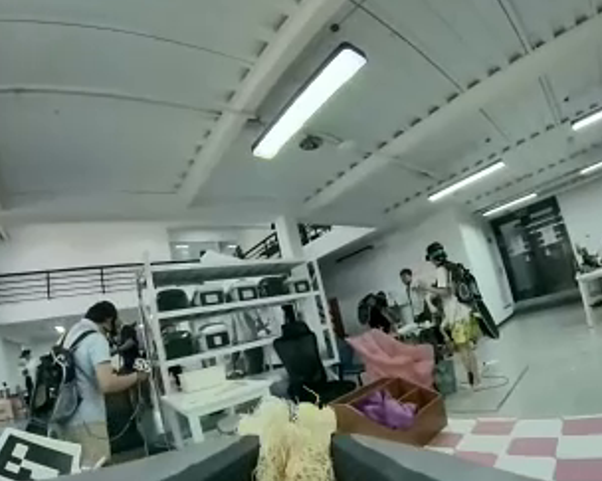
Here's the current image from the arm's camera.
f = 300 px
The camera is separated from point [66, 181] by 2.58 meters.
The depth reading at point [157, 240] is 6.82 meters.
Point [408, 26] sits 1.96 meters from the camera.
